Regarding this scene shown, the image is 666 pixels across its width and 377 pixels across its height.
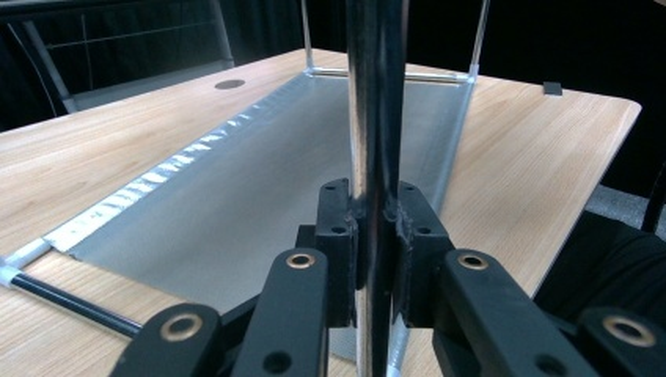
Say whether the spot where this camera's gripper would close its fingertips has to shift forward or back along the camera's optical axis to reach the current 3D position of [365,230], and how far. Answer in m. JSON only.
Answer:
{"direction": "back", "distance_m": 0.029}

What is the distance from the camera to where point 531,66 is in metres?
1.054

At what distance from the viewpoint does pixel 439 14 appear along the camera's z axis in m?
1.097

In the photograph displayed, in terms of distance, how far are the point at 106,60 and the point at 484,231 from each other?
192.4cm

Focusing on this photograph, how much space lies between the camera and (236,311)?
0.069m

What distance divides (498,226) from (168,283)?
230 millimetres

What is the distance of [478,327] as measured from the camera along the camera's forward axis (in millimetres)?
56

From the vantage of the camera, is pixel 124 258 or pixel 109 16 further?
pixel 109 16

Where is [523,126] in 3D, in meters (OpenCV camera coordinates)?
(0.210, -0.069, 0.374)

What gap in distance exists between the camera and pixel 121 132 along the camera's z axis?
1.404 feet

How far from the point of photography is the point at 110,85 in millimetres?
1655

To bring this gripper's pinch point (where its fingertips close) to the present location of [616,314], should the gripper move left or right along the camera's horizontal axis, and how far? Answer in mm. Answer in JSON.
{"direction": "right", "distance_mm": 40}

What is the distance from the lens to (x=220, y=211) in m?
0.281

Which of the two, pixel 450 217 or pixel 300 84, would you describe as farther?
pixel 300 84

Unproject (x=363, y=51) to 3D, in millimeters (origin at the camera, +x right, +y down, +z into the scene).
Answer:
(6, -28, 70)

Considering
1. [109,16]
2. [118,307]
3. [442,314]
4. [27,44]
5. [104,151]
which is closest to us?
[442,314]

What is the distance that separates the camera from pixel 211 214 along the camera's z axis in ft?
0.910

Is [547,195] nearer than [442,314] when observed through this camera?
No

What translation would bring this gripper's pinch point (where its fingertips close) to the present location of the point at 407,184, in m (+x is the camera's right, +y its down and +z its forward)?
(0.015, -0.009, 0.001)

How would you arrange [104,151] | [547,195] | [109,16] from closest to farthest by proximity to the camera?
[547,195] → [104,151] → [109,16]

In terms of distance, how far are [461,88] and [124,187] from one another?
0.434 metres

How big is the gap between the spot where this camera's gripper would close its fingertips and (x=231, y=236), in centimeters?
16.7

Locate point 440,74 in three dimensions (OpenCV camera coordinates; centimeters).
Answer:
(16.6, -17.8, 52.8)

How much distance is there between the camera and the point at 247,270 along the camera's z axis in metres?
0.225

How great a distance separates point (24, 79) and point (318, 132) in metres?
1.705

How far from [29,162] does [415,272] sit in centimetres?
46.5

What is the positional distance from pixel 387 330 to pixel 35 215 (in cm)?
33.5
